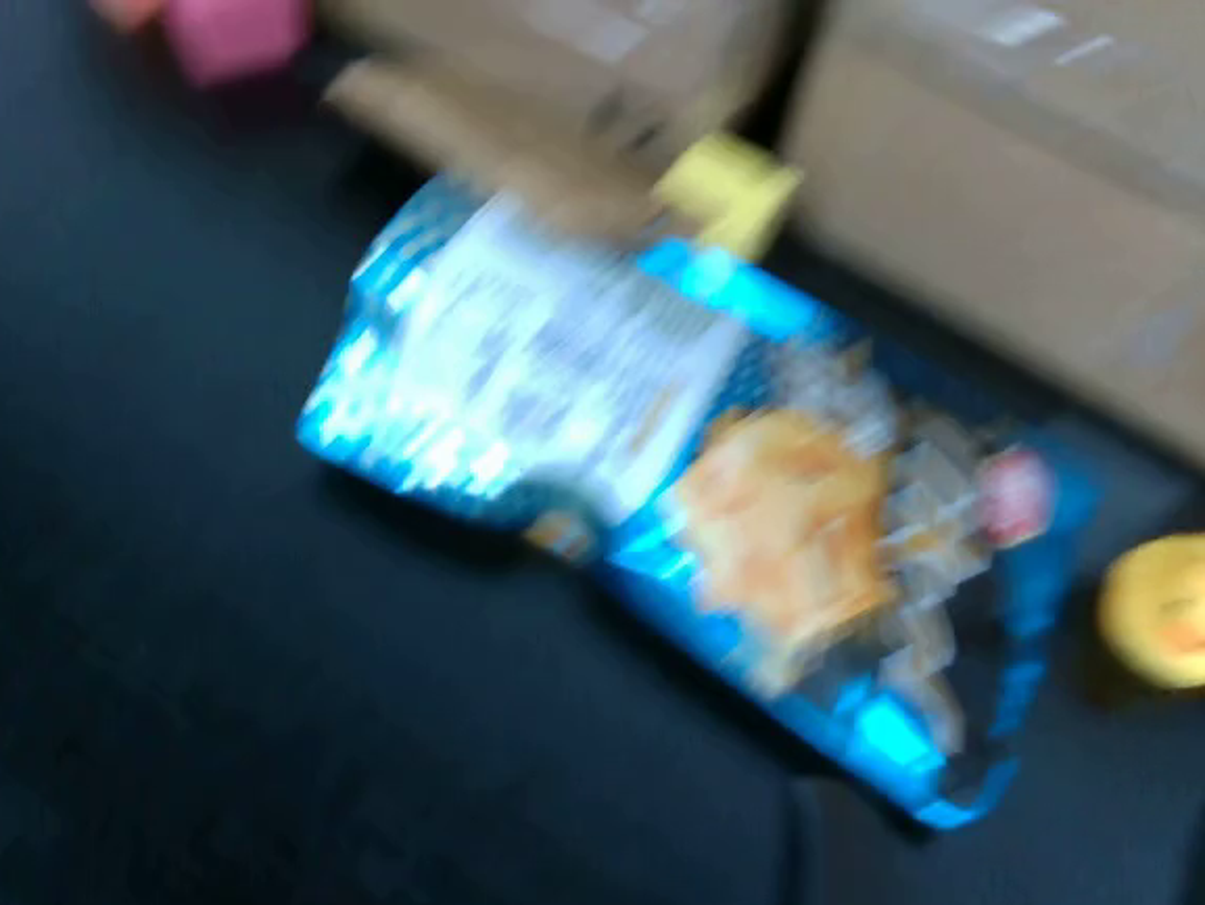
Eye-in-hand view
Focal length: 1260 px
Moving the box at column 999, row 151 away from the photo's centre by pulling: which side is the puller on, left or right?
right

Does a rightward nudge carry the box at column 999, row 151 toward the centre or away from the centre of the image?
away from the centre

